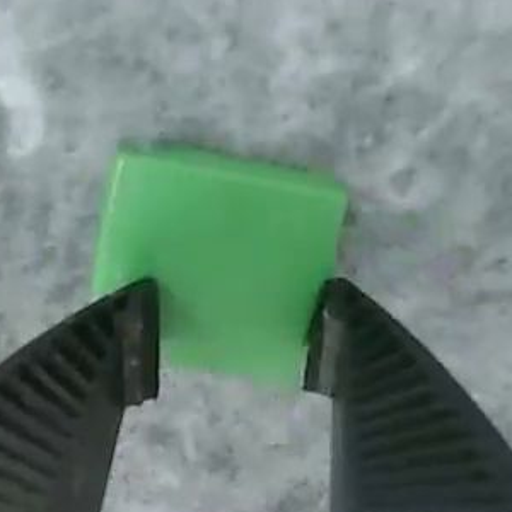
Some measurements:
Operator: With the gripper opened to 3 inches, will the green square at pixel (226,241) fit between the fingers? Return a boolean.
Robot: True
